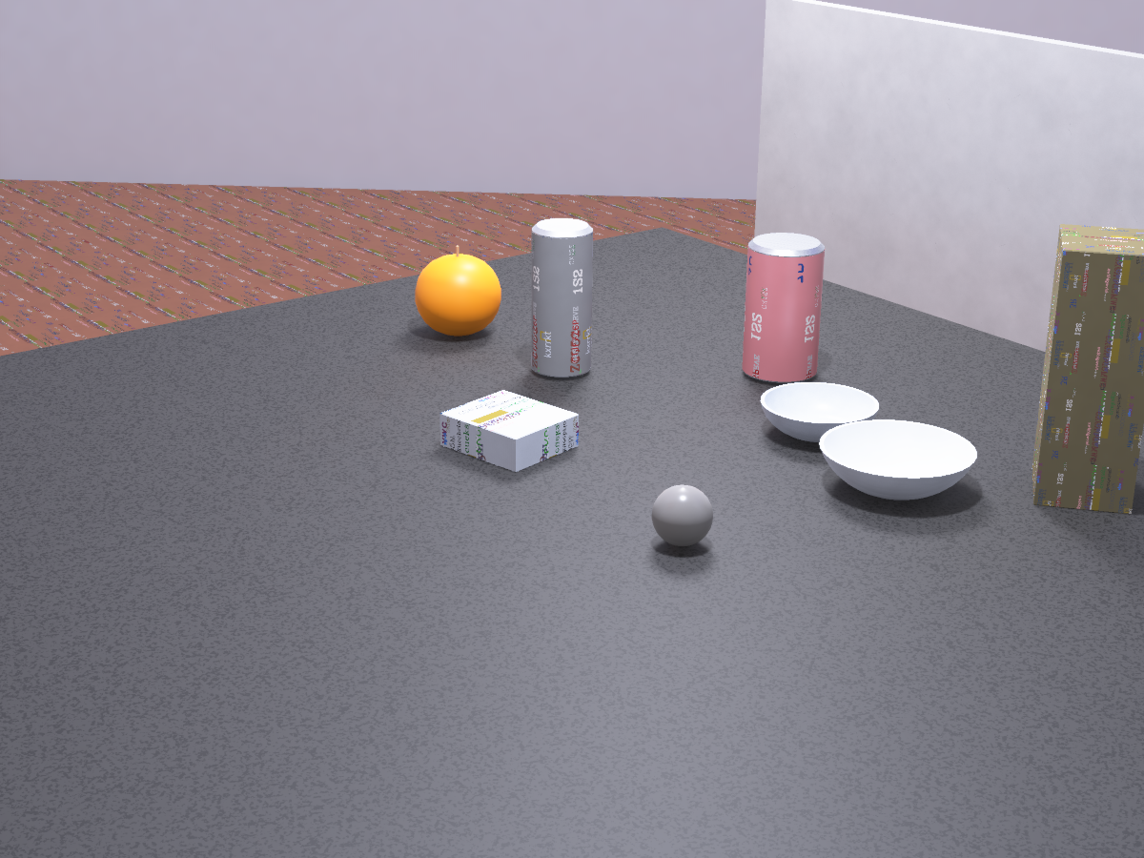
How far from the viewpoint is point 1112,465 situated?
4.215 feet

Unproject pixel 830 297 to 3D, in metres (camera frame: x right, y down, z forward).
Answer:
(0.262, -0.133, 1.791)

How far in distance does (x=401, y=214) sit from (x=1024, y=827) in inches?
162.07

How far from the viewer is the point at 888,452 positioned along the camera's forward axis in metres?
1.374

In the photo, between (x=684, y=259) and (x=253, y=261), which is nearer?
(x=684, y=259)

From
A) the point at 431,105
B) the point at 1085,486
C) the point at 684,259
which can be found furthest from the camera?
the point at 431,105

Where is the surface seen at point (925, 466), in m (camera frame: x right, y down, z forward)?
(0.271, 0.029, 1.359)

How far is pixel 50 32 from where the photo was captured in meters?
5.066

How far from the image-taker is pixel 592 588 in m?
1.173

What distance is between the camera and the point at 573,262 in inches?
59.54

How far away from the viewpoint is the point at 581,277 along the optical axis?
4.991ft

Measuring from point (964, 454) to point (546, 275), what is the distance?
1.300 feet

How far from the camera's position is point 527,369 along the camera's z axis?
157.8 cm

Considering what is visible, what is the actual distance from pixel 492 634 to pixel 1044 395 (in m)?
0.467

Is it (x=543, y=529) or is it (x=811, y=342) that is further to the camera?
(x=811, y=342)

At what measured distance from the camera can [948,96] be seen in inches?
73.62

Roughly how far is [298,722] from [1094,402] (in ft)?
2.038
